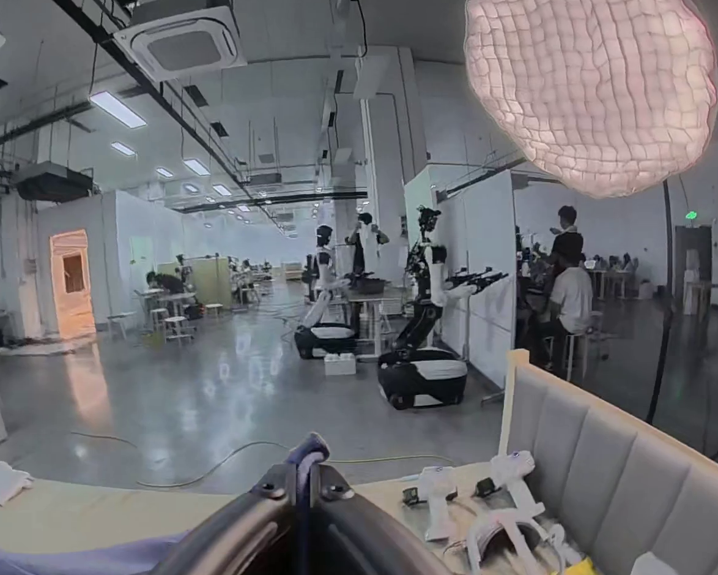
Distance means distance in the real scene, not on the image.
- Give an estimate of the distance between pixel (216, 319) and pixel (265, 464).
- Roughly 520 centimetres.
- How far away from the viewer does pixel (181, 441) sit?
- Roughly 204 centimetres.
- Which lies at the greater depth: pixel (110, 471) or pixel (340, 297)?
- Pixel (340, 297).
